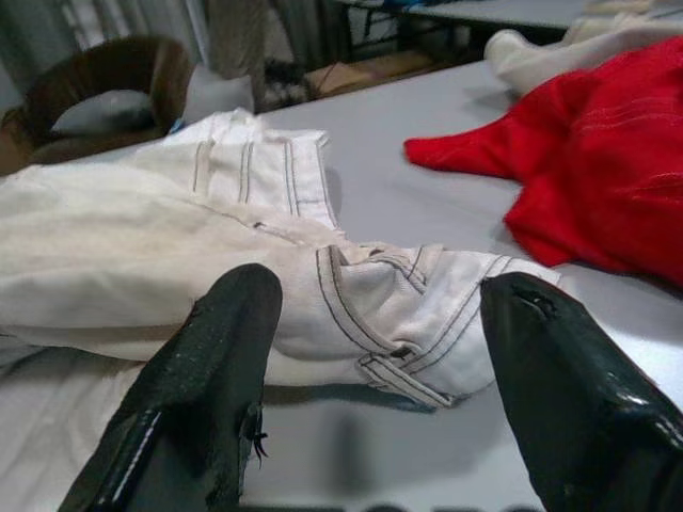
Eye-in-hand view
**Determine whether the surface at (26, 367) or the surface at (74, 283) is closer to the camera.**
the surface at (74, 283)

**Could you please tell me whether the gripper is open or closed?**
It is open.

**The white garment at (406, 309): less than 10 centimetres from camera?**
no

**How far are the surface at (607, 41) and the white garment at (406, 309) from each other? Round it.**
around 42 centimetres

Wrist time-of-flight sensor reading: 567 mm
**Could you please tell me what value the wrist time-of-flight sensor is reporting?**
The wrist time-of-flight sensor is reporting 567 mm.

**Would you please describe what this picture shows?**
A gripper with two black fingers is positioned over a white garment with dark stitching on a pale table, with a red garment to the right and a brown chair with cushions in the background.

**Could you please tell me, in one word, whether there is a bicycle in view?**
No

**distance camera the surface at (394, 257)
Round it.**
around 18 centimetres

